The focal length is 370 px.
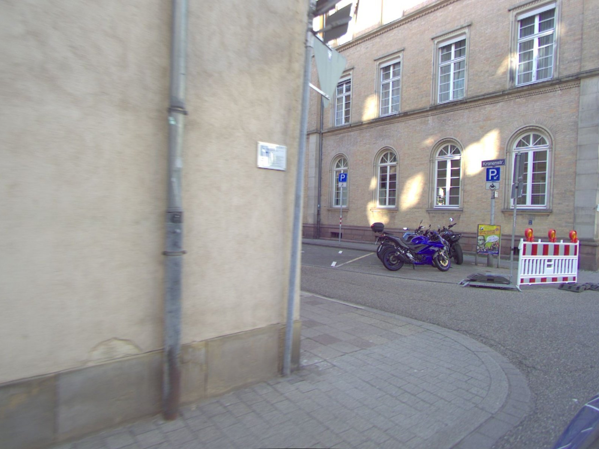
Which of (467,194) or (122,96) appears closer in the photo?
(122,96)

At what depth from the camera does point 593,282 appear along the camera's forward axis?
29.5 feet

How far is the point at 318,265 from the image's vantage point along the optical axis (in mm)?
11370

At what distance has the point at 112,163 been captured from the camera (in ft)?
7.99

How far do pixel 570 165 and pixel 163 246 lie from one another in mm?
13552

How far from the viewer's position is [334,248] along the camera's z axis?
53.4 feet

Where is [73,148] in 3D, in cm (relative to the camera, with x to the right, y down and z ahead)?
(-140, -45, 229)

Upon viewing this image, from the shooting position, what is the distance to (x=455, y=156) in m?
15.5

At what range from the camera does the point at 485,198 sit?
14007 millimetres

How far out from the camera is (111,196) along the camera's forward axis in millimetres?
2453

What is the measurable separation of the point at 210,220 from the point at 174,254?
1.45ft

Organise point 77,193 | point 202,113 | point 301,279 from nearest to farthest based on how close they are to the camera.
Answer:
1. point 77,193
2. point 202,113
3. point 301,279

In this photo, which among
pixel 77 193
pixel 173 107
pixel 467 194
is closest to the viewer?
pixel 77 193

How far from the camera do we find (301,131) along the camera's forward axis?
3333 mm

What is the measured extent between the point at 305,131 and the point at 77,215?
202 cm

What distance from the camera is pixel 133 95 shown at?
2.50 metres

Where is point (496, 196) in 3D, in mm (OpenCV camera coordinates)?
(5987, -811, 11315)

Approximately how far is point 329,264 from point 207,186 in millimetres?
8795

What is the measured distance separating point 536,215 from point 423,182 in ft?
14.7

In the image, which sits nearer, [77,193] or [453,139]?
[77,193]

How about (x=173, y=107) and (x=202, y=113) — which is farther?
(x=202, y=113)

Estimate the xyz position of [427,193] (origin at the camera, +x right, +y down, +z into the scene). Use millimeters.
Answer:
(5461, -1265, 15813)

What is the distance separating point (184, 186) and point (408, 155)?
15084mm
